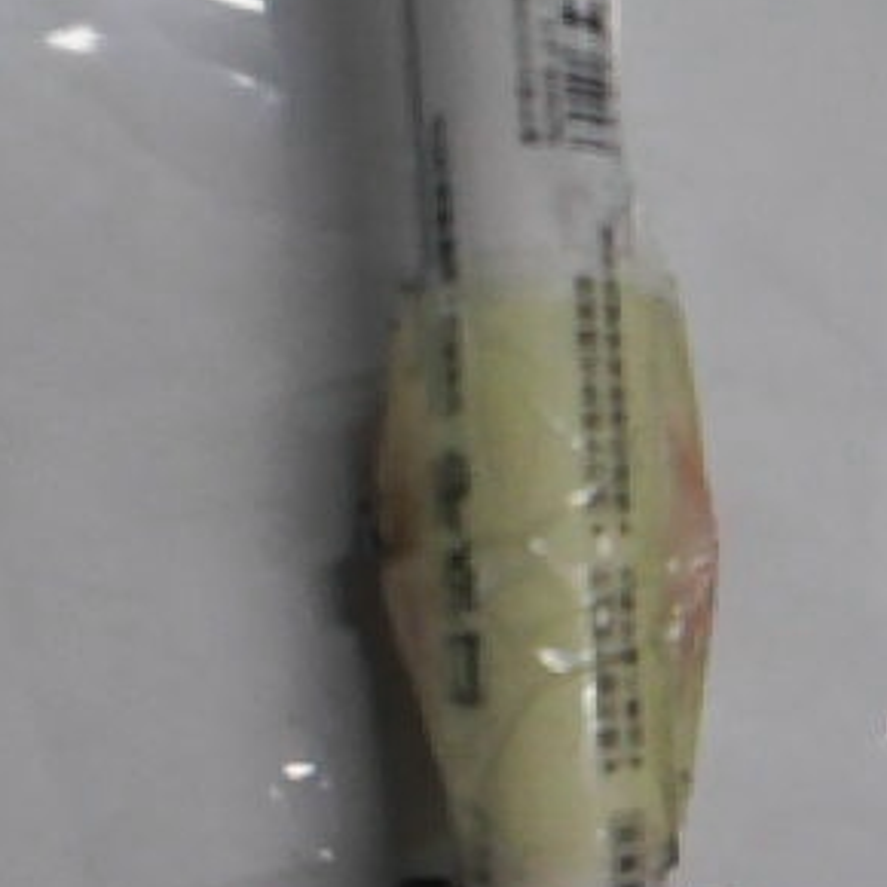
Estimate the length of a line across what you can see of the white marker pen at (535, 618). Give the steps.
Physical span: about 2.3 cm
Endpoints: (395, 629), (710, 606)
Span in the image = sqrt((710 - 395)^2 + (629 - 606)^2) = 316 px
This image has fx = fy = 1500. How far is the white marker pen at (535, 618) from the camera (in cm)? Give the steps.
Distance from the camera = focal length * physical span / span in the image = 1500 * 2.3 / 316 = 10.9 cm
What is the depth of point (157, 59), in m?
0.125
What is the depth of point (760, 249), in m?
0.145
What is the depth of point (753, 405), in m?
0.144
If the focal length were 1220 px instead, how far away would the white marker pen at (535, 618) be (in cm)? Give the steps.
Distance from the camera = focal length * physical span / span in the image = 1220 * 2.3 / 316 = 8.9 cm
